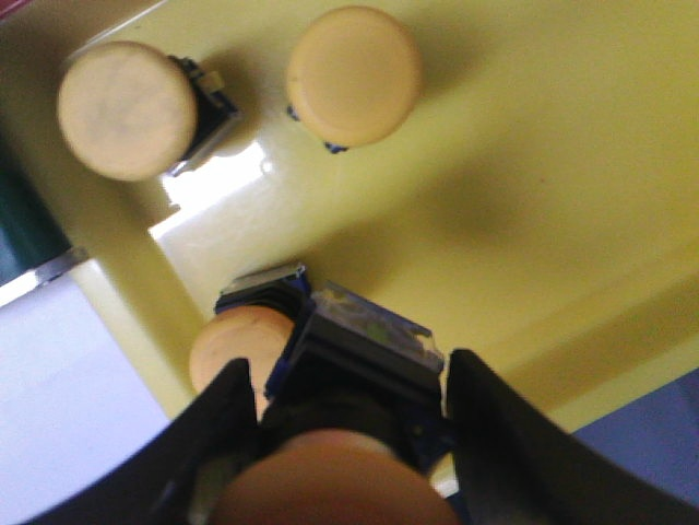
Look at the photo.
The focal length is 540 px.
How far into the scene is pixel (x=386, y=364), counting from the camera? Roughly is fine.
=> 11 centimeters.
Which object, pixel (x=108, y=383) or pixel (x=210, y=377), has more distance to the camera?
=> It's pixel (x=108, y=383).
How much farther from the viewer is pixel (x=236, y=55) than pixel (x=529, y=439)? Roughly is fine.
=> Around 15 centimeters deeper.
